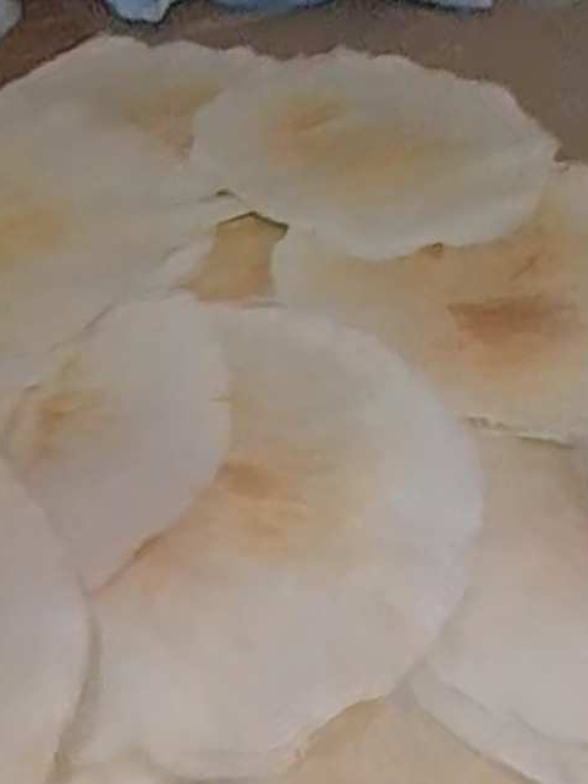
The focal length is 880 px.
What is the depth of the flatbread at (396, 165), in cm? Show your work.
Opposite edges: (204, 105), (536, 203)
Real size ≈ 31.7 cm
Size in pixels = √((536 − 204)² + (203 − 105)²) = 346 px
Distance from the camera = focal length × real size / size in pixels = 880 × 31.7 / 346 = 80.6 cm
